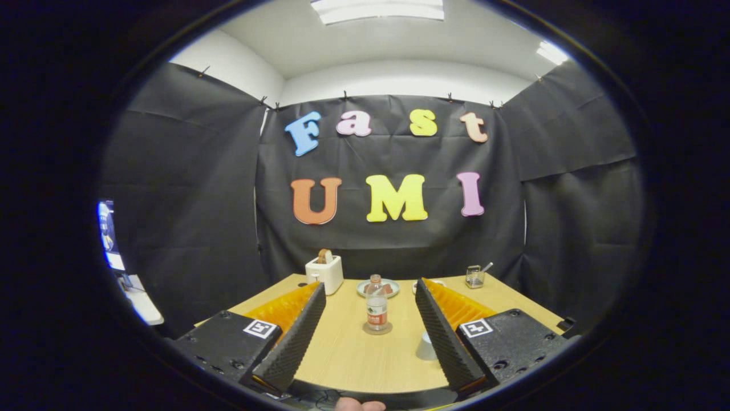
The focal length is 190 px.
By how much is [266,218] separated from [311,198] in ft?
1.118

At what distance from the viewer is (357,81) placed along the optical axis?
50.30 inches

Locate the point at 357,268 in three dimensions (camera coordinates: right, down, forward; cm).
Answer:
(-6.9, 35.2, 100.2)

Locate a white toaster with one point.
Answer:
(324, 272)

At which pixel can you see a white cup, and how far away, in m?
[425,346], 0.280 m

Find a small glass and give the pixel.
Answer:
(474, 276)

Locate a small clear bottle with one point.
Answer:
(376,308)

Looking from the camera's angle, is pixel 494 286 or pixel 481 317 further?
pixel 494 286

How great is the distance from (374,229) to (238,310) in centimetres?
82.4

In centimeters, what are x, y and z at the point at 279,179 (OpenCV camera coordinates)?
(-58.0, -24.5, 107.6)

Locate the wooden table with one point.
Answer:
(365, 359)

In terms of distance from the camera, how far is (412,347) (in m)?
0.381

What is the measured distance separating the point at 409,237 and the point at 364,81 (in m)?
1.537

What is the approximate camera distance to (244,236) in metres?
0.932

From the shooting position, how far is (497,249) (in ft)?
3.239

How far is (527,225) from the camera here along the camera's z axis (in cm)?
94.1

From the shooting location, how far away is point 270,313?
0.086 m

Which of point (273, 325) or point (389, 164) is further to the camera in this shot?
point (389, 164)

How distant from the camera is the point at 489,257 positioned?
0.989m

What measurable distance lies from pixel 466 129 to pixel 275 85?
5.858ft

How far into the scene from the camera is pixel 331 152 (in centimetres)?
111.0

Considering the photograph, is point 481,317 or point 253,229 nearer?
point 481,317
